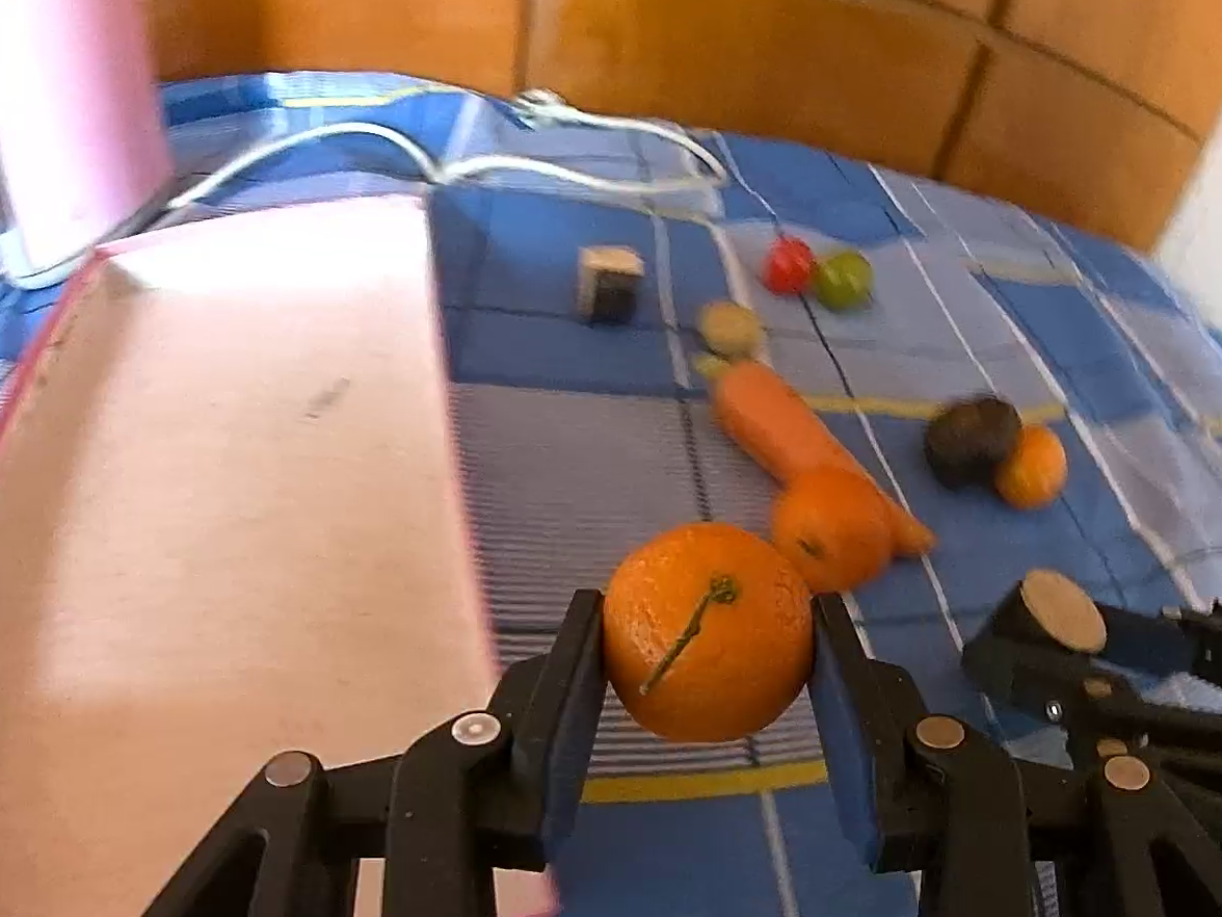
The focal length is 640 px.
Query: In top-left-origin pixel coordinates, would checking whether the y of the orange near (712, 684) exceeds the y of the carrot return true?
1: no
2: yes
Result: 2: yes
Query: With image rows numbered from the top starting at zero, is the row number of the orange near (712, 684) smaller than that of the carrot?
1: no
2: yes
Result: 1: no
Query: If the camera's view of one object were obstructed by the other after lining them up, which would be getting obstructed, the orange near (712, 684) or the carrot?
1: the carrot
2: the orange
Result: 1: the carrot
